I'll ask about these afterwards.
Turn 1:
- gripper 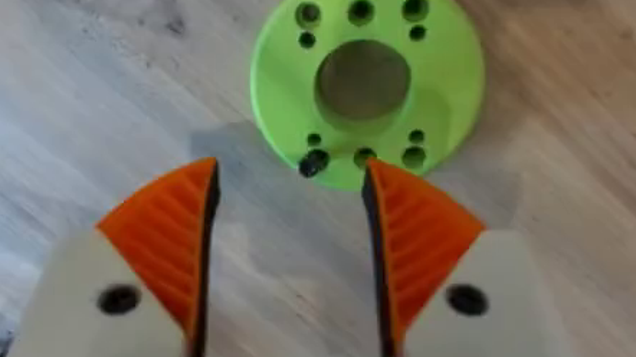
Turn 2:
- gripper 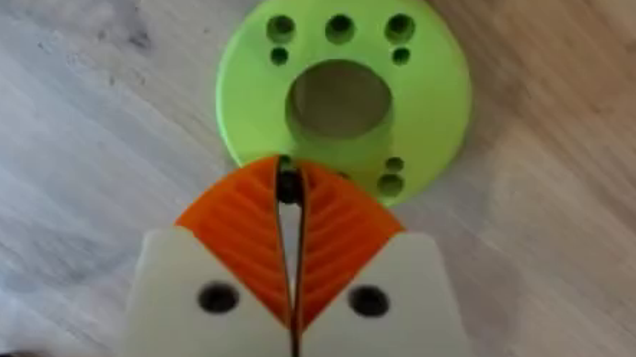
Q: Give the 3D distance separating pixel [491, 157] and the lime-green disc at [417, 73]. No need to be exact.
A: That's roughly 5 centimeters.
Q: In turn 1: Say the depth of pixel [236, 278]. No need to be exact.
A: Somewhere near 27 centimeters.
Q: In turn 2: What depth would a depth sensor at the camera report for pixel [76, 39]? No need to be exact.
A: About 20 centimeters from the camera.
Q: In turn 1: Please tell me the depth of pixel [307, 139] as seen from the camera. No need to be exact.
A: It's roughly 22 centimeters from the lens.
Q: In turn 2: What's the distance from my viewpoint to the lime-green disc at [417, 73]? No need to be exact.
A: Maybe 19 centimeters.
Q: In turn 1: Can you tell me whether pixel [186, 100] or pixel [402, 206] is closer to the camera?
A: Pixel [402, 206] is closest.
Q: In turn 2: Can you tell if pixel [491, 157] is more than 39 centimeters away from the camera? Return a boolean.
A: False
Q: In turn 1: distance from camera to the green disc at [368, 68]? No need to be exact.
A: That's 22 centimeters.
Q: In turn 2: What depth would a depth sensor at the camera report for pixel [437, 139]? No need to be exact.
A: Roughly 20 centimeters.
